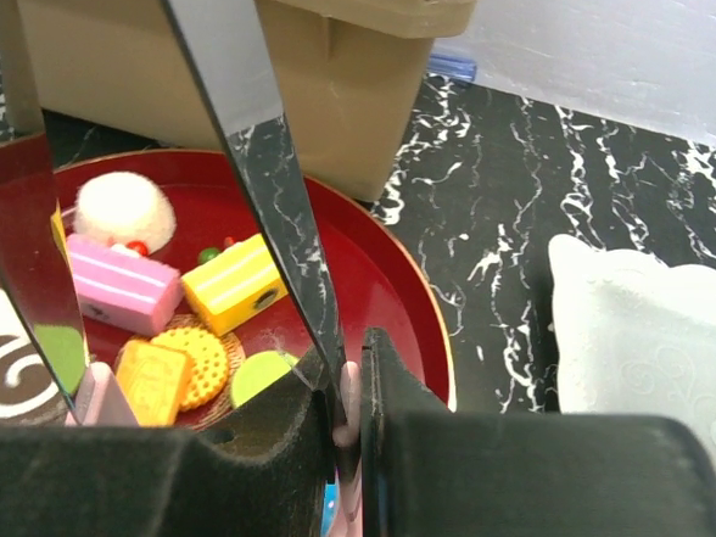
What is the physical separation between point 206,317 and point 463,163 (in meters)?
0.248

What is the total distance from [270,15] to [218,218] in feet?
0.457

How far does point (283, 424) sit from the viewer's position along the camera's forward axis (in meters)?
0.080

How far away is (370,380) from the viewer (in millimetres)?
101

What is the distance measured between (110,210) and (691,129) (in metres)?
0.523

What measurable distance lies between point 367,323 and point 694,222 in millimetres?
313

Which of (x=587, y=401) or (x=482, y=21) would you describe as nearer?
(x=587, y=401)

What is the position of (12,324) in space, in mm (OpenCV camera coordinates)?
(-174, 28, 271)

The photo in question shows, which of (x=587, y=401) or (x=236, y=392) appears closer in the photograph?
(x=236, y=392)

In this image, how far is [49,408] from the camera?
0.789 feet

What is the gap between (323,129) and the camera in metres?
0.332

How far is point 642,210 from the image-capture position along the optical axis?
44.0cm

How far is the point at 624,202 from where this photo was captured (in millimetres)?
442

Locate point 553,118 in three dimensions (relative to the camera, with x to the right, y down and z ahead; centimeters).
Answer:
(18.5, -14.2, 49.4)

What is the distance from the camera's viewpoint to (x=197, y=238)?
0.351 metres

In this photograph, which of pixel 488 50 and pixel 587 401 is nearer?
pixel 587 401

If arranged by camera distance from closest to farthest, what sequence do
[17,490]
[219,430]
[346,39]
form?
1. [17,490]
2. [219,430]
3. [346,39]

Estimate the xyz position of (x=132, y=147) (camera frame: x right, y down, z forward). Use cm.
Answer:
(-16.3, -8.7, 38.9)

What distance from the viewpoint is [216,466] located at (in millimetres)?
41

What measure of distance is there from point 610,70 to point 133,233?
0.436m

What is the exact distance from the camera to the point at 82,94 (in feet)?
1.191

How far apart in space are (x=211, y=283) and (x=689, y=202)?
0.414 meters

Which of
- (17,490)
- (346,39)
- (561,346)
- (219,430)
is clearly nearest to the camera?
(17,490)
